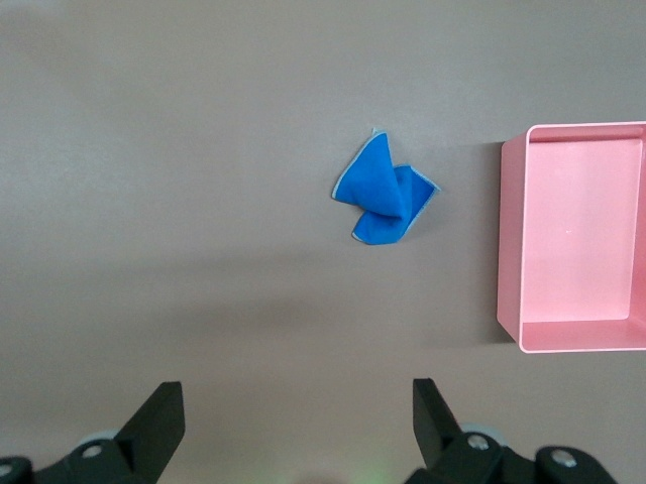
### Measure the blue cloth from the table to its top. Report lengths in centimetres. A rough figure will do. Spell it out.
Eight centimetres.

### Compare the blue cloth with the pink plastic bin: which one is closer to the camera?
The blue cloth.

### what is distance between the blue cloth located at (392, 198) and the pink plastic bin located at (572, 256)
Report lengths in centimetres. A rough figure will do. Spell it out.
Thirty-four centimetres.

